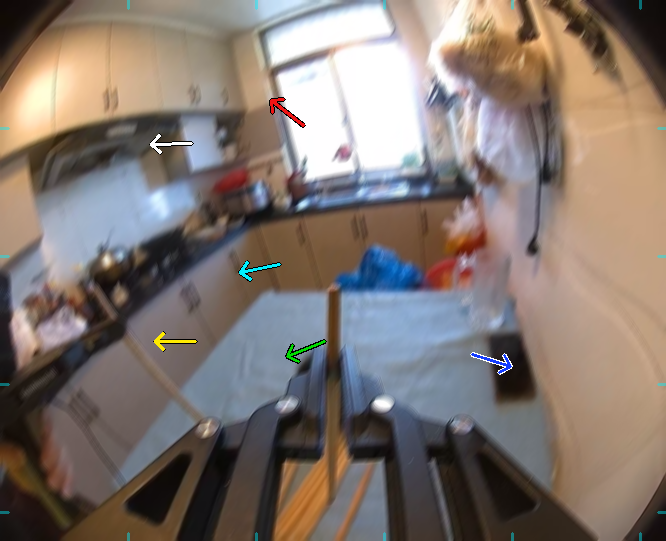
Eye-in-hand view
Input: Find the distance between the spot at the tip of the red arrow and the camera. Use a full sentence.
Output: Measured from the camera, the spot at the tip of the red arrow is 1.68 m away.
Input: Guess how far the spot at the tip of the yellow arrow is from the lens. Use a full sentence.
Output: From where the picture was taken, the spot at the tip of the yellow arrow is about 0.96 m away.
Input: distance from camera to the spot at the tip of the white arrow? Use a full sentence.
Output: The camera sees the spot at the tip of the white arrow at a depth of 1.14 m.
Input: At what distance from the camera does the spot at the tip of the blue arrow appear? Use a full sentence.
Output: From the viewpoint of this photo, the spot at the tip of the blue arrow is 0.35 m away.
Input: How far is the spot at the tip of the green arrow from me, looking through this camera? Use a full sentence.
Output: Looking through the camera, the spot at the tip of the green arrow is about 0.53 m away.
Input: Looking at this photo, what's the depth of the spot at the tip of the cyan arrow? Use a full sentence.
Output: The spot at the tip of the cyan arrow appears at a camera distance of 1.57 m.
